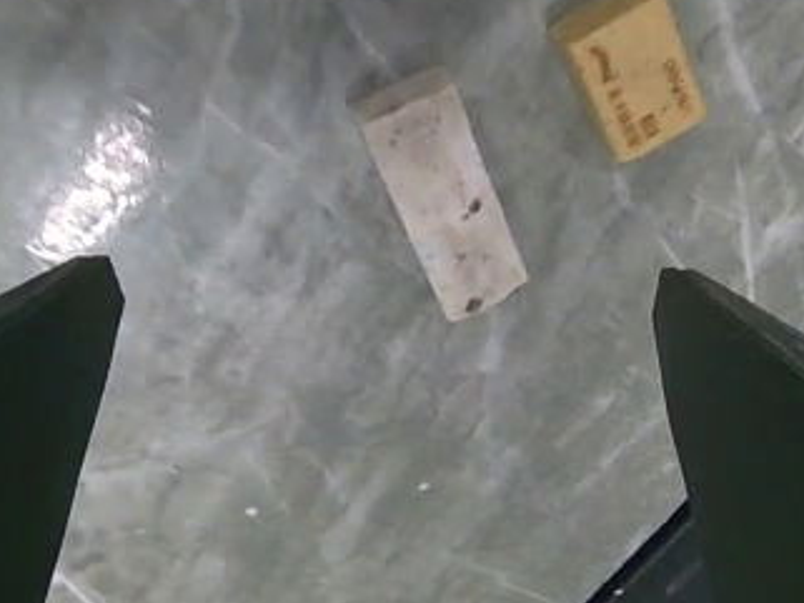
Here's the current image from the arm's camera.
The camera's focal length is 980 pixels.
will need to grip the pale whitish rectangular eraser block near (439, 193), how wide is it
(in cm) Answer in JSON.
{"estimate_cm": 1.9}
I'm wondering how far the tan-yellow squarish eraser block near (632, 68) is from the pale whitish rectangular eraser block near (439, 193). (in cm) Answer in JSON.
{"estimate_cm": 4.6}
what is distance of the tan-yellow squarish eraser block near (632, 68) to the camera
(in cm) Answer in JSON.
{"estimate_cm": 19.8}
